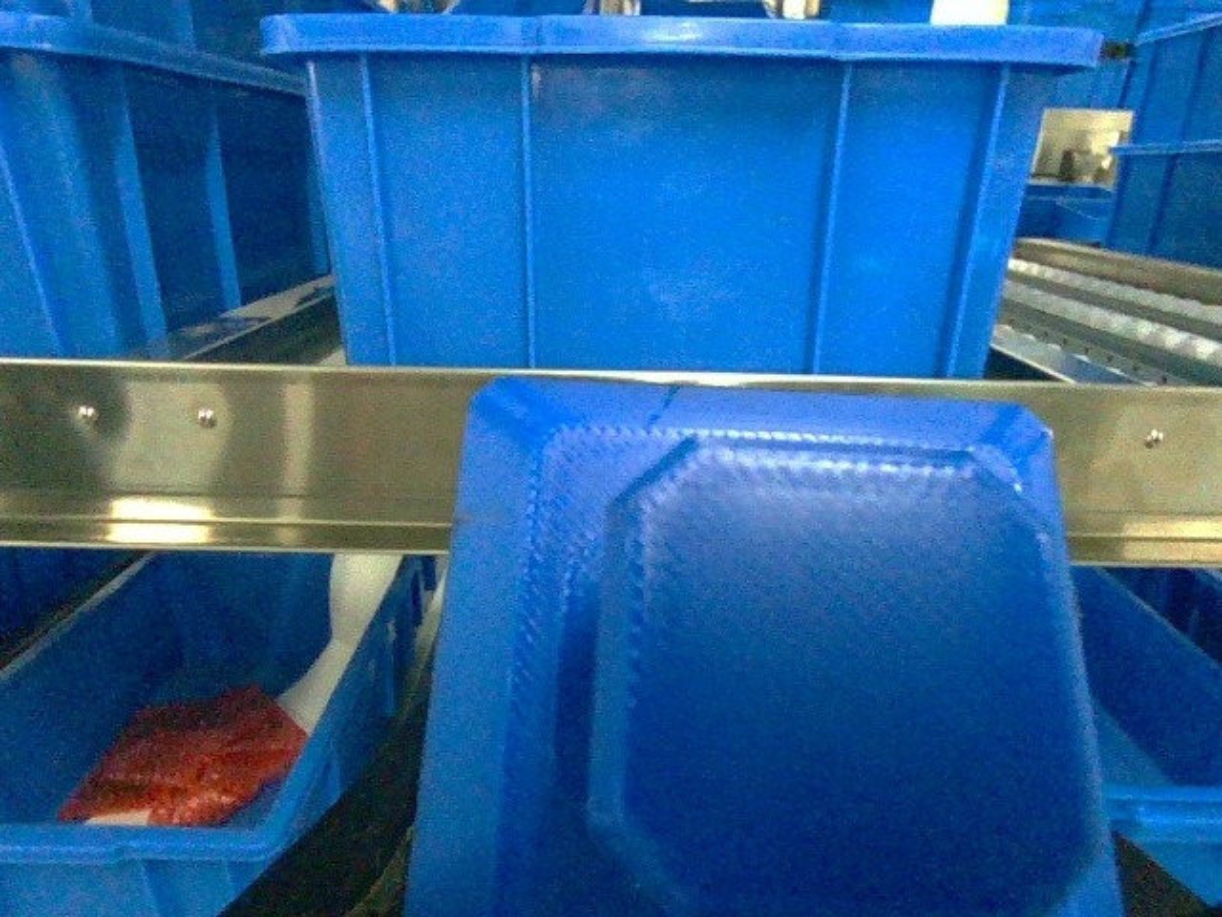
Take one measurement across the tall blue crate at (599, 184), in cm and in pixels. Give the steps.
True size ≈ 31.2 cm
Opposite edges: (322, 179), (1024, 194)
Apparent size = √((1024 − 322)² + (194 − 179)²) = 702 px
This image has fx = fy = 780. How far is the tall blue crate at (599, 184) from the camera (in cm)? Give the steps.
Depth = focal length × true size ÷ apparent size = 780 × 31.2 ÷ 702 = 34.7 cm
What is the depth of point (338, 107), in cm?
32.6
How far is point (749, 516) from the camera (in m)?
0.066
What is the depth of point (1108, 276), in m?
1.041
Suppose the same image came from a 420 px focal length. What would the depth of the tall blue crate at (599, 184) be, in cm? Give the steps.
Depth = focal length × true size ÷ apparent size = 420 × 31.2 ÷ 702 = 18.7 cm
